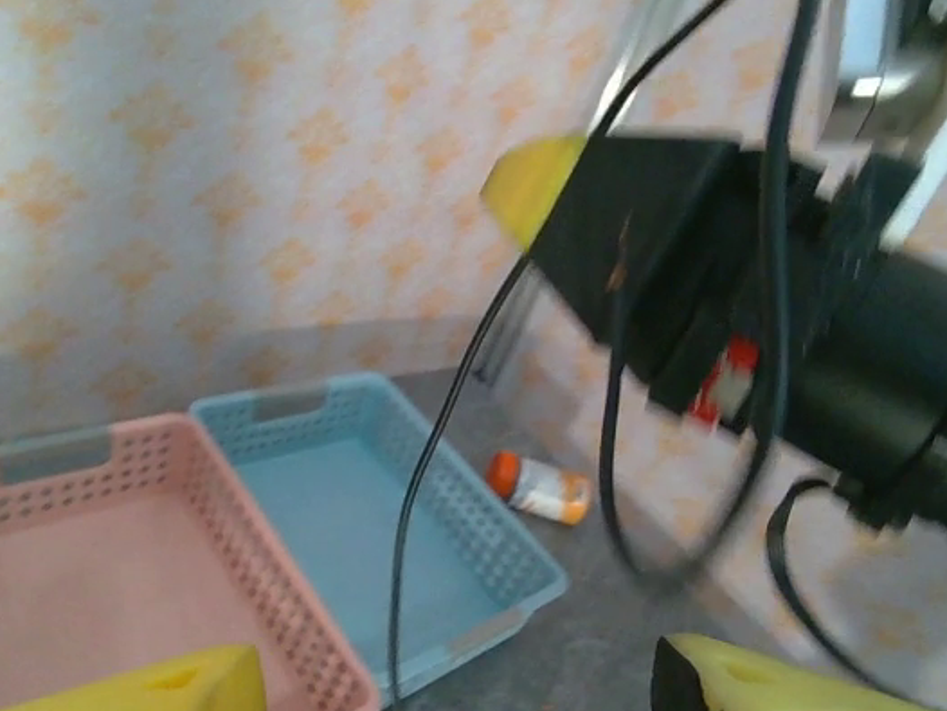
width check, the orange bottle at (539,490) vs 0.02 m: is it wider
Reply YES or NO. YES
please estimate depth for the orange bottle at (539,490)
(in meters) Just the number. 0.742
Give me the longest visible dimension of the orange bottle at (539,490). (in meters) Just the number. 0.112
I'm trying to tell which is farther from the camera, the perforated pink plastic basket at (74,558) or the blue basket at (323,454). blue basket
